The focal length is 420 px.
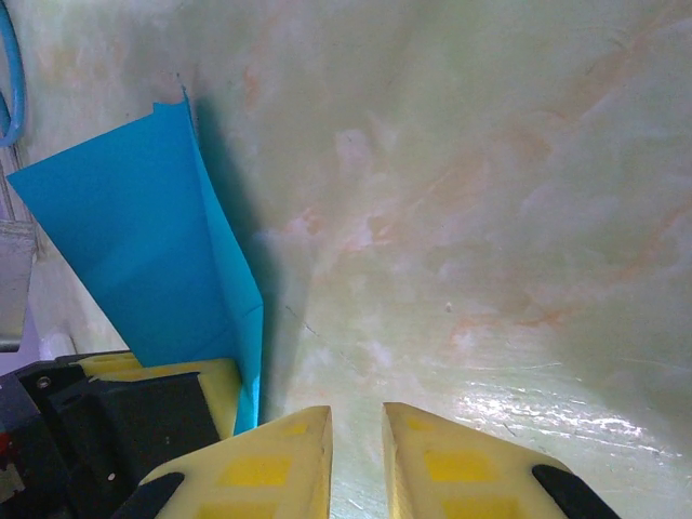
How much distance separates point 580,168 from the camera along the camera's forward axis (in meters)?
0.090

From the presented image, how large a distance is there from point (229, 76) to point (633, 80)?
0.455 ft

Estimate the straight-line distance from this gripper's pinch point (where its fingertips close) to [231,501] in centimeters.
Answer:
3.9

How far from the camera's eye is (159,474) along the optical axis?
0.212 ft

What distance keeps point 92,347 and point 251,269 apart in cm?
28.6

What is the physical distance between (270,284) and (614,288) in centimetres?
12.3

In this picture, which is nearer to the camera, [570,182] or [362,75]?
[570,182]

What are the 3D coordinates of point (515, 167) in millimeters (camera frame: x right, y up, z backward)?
(39, 22, -99)

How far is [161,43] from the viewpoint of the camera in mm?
196

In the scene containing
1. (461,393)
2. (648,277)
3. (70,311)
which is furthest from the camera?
(70,311)

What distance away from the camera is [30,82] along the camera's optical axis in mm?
347

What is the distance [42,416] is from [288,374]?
0.085m

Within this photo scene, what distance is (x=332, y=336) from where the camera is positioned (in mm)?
155

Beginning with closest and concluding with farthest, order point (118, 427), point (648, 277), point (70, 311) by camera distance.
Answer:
1. point (648, 277)
2. point (118, 427)
3. point (70, 311)

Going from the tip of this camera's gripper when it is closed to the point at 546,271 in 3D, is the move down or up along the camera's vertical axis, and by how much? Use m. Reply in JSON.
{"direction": "up", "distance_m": 0.034}

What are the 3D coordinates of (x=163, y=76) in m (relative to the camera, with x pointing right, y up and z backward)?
(-0.089, 0.088, -0.200)

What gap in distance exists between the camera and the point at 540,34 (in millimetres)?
90

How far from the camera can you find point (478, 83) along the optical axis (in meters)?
0.101

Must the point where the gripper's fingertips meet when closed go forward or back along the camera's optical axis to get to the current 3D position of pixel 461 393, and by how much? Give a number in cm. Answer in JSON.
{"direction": "forward", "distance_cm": 2.9}

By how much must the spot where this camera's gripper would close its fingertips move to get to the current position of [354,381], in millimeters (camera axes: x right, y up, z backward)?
(0, -7, -59)

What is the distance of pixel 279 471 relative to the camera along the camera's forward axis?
6.9 cm

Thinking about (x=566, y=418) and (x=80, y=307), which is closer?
(x=566, y=418)

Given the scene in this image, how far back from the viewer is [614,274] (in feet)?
0.295

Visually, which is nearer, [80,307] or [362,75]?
[362,75]

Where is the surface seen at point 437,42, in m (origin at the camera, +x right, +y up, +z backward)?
(0.022, 0.055, -0.106)
